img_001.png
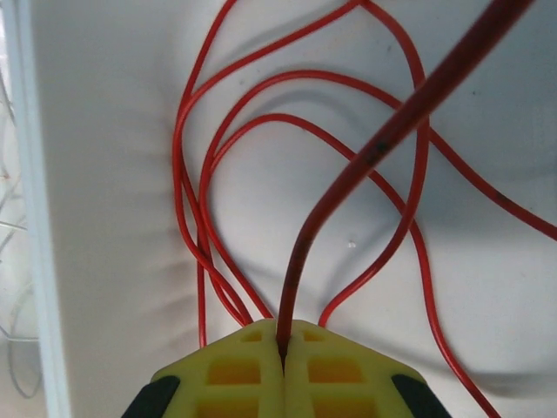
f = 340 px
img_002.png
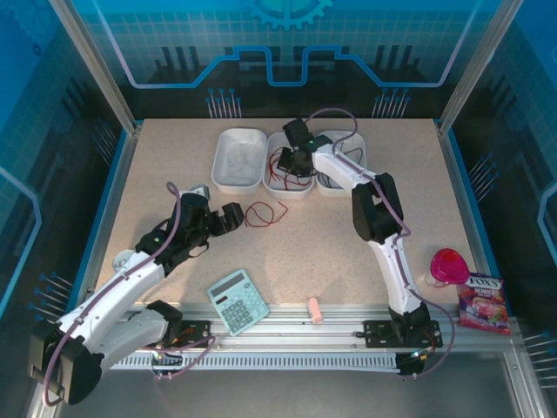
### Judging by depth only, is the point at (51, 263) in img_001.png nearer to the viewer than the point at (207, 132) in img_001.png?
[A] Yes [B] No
A

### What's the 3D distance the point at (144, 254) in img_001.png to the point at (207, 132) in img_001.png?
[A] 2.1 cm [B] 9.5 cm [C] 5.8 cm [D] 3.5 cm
C

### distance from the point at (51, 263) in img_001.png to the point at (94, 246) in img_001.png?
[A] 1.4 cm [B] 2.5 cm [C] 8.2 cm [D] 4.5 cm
A

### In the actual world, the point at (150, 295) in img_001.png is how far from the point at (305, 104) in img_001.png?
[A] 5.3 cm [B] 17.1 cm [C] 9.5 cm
C

